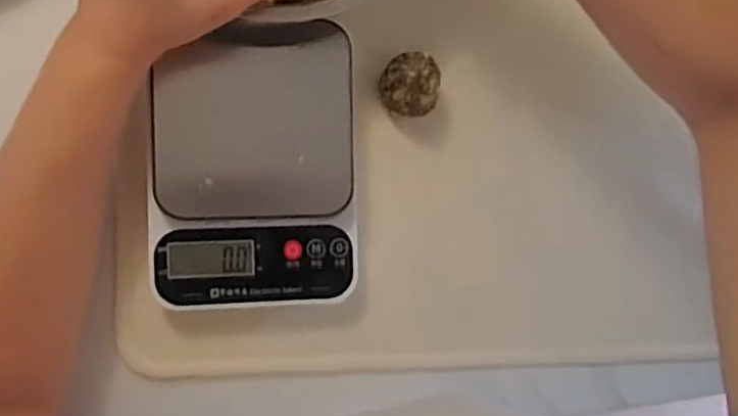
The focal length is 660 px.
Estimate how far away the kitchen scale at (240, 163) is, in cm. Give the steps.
Edges: (252, 25), (252, 306)
Actual size ≈ 17.8 cm
Size in pixels = 306 - 25 = 281 px
Distance from the camera = focal length * actual size / size in pixels = 660 * 17.8 / 281 = 41.8 cm
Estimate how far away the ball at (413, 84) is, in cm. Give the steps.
Edges: (409, 51), (409, 117)
Actual size ≈ 4.3 cm
Size in pixels = 117 - 51 = 66 px
Distance from the camera = focal length * actual size / size in pixels = 660 * 4.3 / 66 = 43.0 cm
